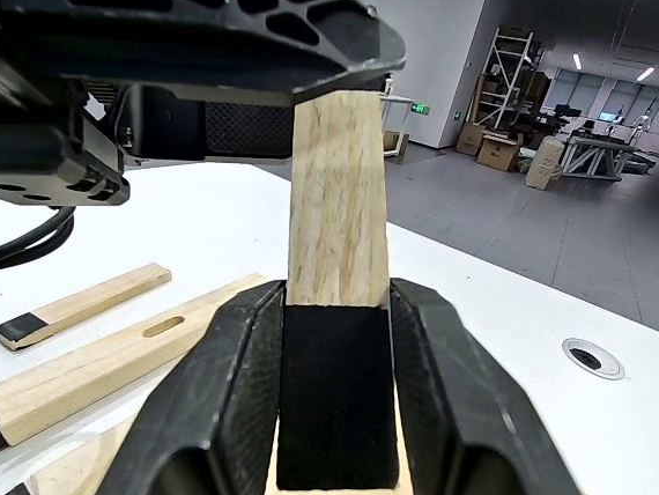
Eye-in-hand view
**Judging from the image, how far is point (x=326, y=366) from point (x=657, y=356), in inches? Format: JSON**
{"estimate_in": 18.3}

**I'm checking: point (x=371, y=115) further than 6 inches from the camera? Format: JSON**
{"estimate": false}

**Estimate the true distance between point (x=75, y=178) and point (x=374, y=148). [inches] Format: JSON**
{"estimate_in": 3.6}

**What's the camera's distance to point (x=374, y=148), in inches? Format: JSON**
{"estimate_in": 4.1}

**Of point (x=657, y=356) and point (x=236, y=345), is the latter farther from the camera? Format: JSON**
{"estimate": false}

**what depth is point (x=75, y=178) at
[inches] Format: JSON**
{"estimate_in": 4.4}

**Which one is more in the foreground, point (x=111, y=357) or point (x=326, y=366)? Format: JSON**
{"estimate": "point (x=326, y=366)"}

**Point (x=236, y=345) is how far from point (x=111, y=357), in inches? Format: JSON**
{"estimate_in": 8.7}

